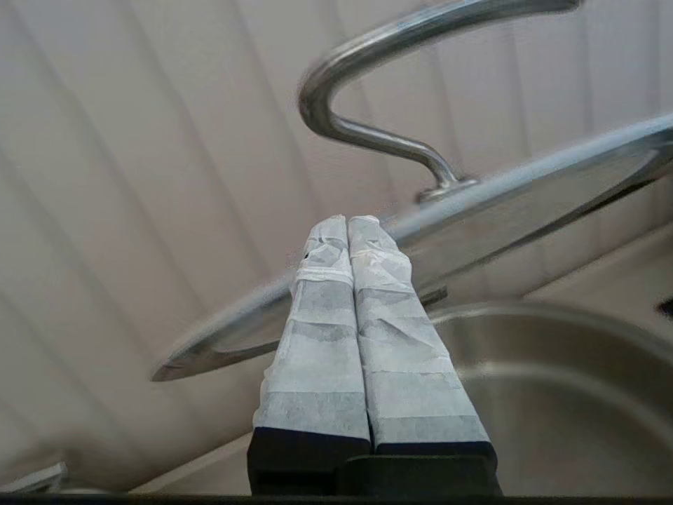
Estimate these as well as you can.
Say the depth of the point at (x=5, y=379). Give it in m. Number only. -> 0.435
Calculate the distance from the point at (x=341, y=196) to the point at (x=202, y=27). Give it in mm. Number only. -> 192
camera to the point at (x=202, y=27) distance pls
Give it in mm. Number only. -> 362
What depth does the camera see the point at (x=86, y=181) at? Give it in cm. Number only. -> 38.4
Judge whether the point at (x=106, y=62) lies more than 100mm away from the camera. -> Yes.
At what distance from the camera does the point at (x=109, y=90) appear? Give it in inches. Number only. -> 14.2
